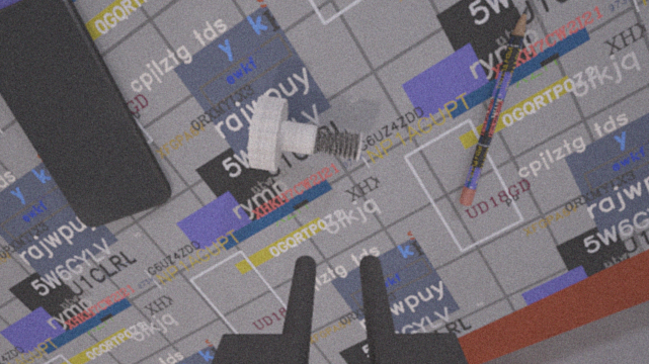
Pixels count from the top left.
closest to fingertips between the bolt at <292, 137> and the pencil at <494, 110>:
the bolt
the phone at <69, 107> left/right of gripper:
left
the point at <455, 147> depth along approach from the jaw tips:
14.7 centimetres
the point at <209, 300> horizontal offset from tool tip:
left: 10.8 centimetres
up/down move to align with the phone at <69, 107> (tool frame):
up: 3.0 centimetres
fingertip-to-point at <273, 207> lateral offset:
left: 4.9 centimetres
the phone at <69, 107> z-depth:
24.3 centimetres
